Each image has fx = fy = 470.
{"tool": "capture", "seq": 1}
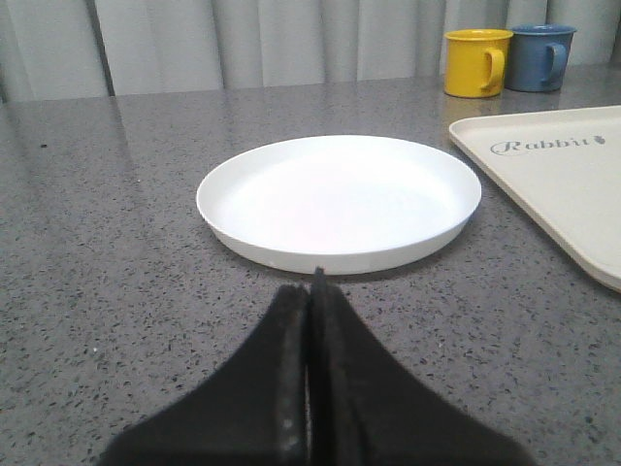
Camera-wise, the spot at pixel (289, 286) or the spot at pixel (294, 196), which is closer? the spot at pixel (289, 286)
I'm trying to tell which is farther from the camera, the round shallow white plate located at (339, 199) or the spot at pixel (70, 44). the spot at pixel (70, 44)
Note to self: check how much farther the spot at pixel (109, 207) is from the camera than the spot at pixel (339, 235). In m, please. about 0.055 m
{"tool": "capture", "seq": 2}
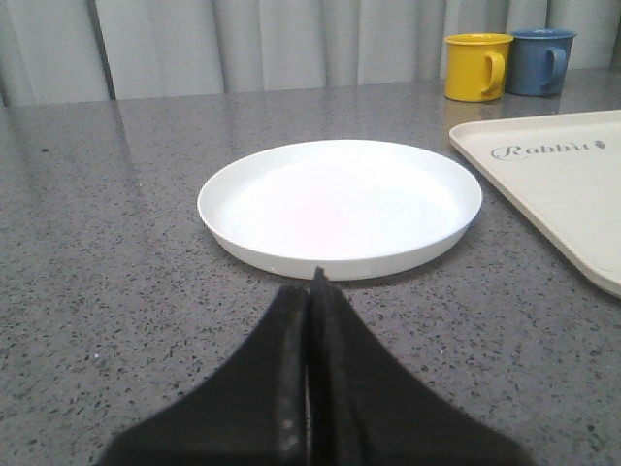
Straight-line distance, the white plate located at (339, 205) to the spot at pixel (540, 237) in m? about 0.129 m
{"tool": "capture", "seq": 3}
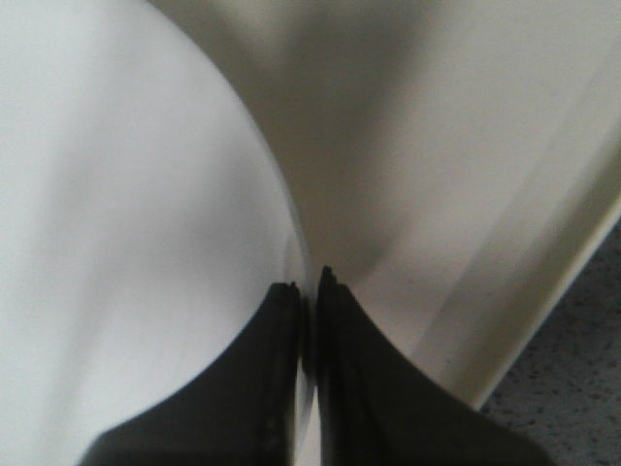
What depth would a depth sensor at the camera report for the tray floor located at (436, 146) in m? about 0.122 m
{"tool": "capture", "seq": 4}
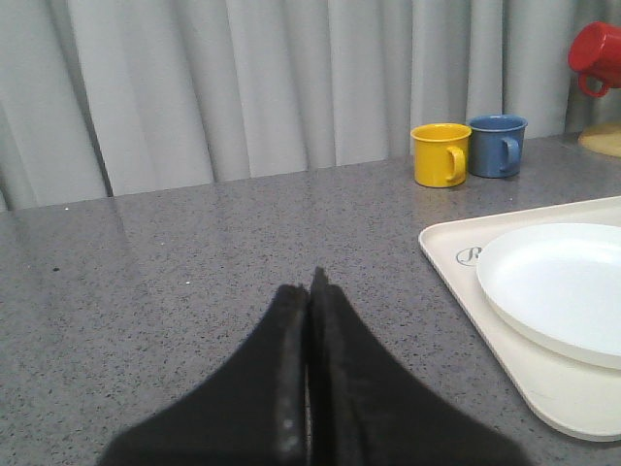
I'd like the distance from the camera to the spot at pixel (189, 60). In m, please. about 0.673 m
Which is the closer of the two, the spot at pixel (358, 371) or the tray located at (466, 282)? the spot at pixel (358, 371)
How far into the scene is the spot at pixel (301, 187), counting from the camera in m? about 0.685 m
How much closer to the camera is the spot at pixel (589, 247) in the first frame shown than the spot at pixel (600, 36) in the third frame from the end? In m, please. 0.427 m
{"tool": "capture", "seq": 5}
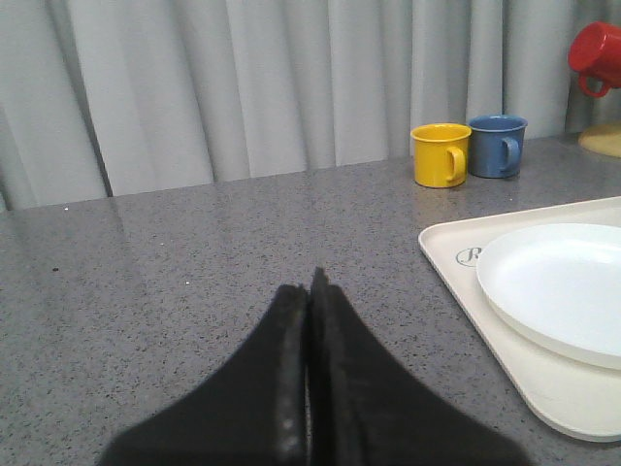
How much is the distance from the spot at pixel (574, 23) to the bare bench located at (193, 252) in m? about 0.639 m
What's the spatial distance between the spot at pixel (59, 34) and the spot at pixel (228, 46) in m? about 0.222 m
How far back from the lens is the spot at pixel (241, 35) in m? about 0.654 m
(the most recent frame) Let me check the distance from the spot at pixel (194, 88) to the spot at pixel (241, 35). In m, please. about 0.101 m
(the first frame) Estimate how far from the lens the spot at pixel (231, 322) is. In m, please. about 0.227 m
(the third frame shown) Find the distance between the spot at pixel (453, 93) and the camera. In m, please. about 0.119 m
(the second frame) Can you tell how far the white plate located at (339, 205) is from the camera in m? about 0.337 m
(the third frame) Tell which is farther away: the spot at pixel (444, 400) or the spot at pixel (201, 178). the spot at pixel (201, 178)
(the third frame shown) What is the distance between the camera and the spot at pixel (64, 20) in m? about 0.132 m
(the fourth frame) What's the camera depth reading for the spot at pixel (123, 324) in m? about 0.426 m
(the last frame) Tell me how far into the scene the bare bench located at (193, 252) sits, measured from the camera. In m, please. about 0.534 m
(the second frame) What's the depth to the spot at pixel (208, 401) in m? about 0.068 m
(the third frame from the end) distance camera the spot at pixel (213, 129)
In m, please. about 0.133 m
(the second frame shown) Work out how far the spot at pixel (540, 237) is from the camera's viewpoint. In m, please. about 0.288 m
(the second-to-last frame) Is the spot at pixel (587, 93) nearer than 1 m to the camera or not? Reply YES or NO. YES
